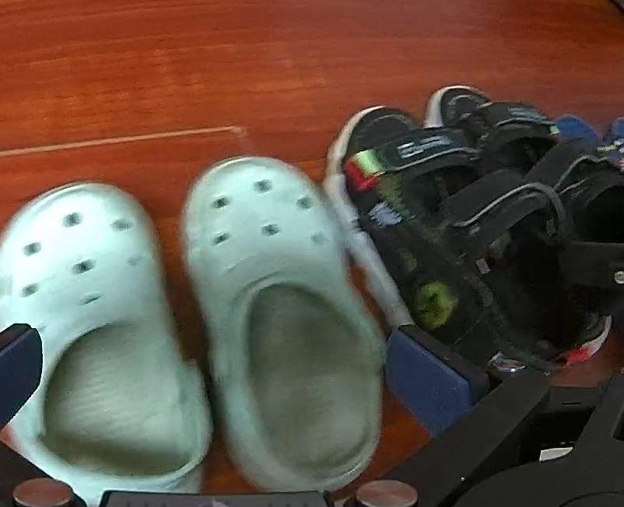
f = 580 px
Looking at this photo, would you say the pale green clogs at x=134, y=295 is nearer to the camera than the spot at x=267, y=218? Yes
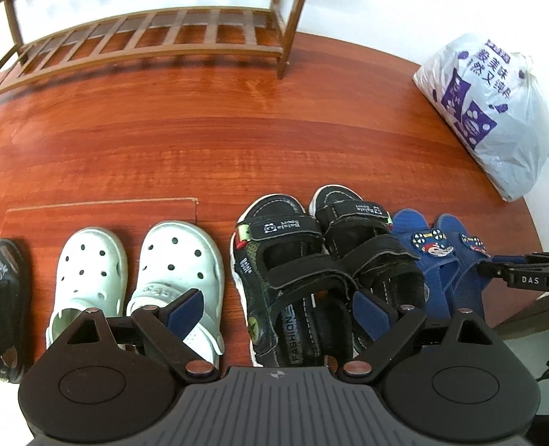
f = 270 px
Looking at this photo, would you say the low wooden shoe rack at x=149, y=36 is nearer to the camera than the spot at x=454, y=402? No
